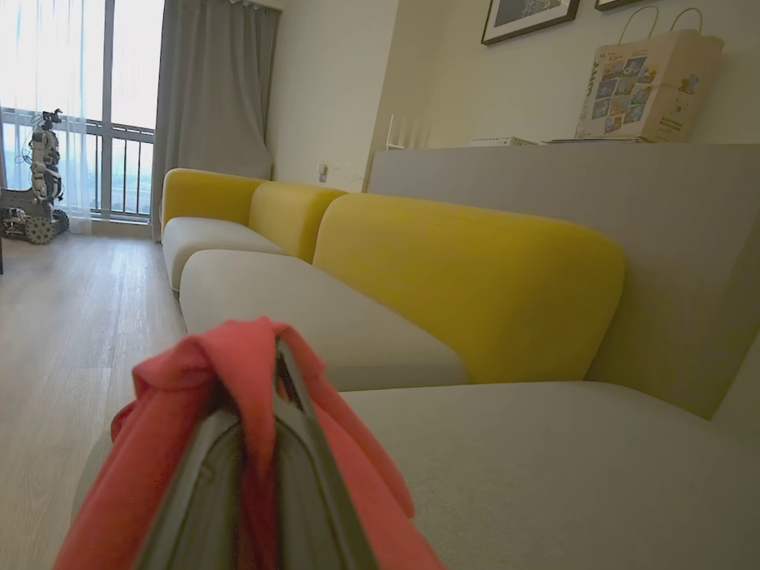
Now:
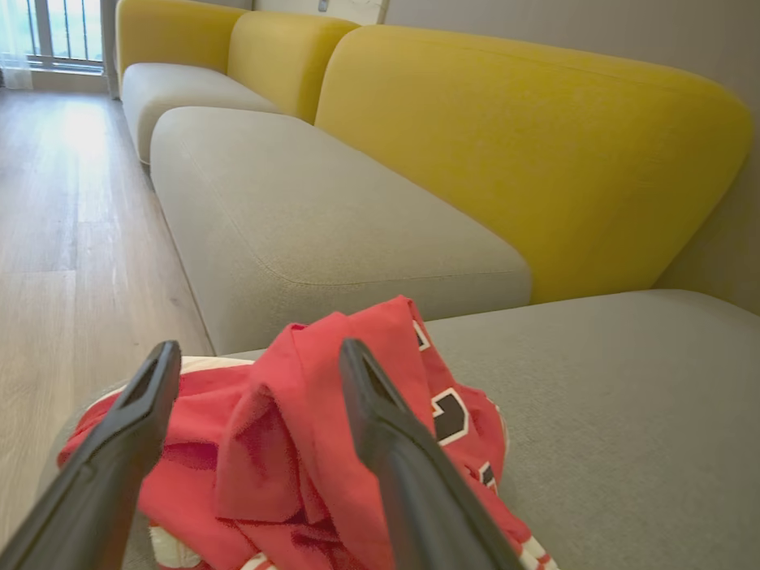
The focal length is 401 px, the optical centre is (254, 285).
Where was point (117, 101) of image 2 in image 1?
[158, 244]
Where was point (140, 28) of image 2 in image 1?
[182, 192]
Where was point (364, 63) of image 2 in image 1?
[347, 219]
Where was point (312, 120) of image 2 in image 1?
[310, 260]
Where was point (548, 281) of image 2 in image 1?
[482, 376]
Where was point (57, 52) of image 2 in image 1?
[114, 207]
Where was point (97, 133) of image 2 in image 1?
[139, 268]
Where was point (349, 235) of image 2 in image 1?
[317, 333]
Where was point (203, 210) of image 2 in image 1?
[214, 317]
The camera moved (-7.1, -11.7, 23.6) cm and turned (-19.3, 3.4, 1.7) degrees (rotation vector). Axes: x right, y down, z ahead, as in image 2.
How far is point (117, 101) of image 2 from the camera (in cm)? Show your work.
In image 1: (158, 244)
Lens distortion: small
Corrected for the turn = (158, 244) rotated by (19.3, -3.4, -1.7) degrees = (118, 98)
Parallax in y = 98 - 101 = -3 px, too small to triangulate
Depth by eye ≈ 291.7 cm
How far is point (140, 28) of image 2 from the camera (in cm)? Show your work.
In image 1: (182, 192)
Lens distortion: small
Corrected for the turn = (182, 192) rotated by (19.3, -3.4, -1.7) degrees = (138, 31)
Parallax in y = 31 - 28 = 3 px, too small to triangulate
Depth by eye ≈ 226.2 cm
